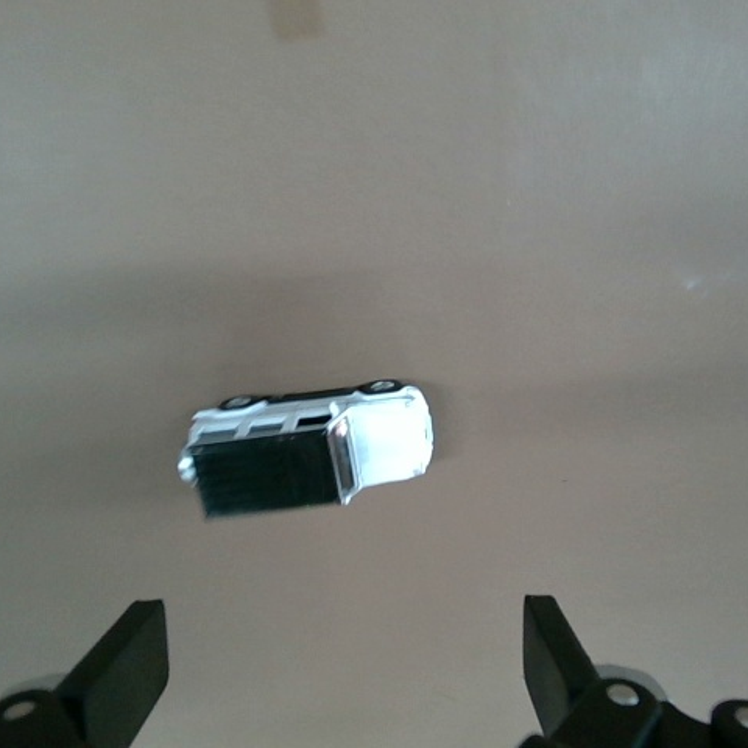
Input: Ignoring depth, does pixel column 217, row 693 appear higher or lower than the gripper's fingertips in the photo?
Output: lower
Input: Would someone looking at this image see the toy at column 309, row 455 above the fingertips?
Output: yes
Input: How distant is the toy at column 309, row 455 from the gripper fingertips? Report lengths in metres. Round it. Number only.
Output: 0.12
